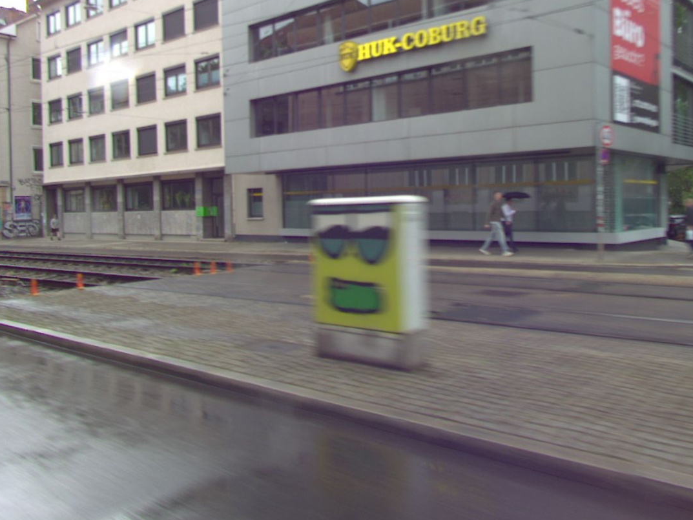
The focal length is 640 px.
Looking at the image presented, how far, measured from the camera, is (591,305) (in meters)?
7.99

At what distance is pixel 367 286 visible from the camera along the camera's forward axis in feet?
34.0

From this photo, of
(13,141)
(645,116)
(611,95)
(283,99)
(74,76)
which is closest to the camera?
(611,95)

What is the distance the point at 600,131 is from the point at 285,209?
16515mm

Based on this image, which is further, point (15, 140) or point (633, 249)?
point (15, 140)

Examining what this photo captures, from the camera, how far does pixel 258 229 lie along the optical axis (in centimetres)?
3109

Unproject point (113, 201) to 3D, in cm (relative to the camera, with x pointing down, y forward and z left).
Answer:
(-355, 4041, 1458)

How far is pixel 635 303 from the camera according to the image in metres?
8.19

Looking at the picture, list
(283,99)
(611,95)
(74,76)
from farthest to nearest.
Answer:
(74,76)
(283,99)
(611,95)

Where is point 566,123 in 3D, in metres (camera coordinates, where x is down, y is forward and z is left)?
(-3.67, 17.48, -6.08)

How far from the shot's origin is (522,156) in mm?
21527

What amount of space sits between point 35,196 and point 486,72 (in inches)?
1542

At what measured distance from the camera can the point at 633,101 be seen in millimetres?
19041

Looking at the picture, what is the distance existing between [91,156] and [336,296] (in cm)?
3747

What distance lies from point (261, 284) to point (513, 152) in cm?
1174

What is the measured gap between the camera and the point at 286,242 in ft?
92.6

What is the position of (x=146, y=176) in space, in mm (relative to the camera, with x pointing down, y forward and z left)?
(-4731, 37554, 11683)

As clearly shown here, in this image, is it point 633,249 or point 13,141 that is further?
point 13,141

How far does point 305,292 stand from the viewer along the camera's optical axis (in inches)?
393

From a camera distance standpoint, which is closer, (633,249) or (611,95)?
(611,95)

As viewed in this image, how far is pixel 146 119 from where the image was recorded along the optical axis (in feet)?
122

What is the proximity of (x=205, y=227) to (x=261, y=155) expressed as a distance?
29.9ft

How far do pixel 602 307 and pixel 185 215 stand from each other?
29.6 metres
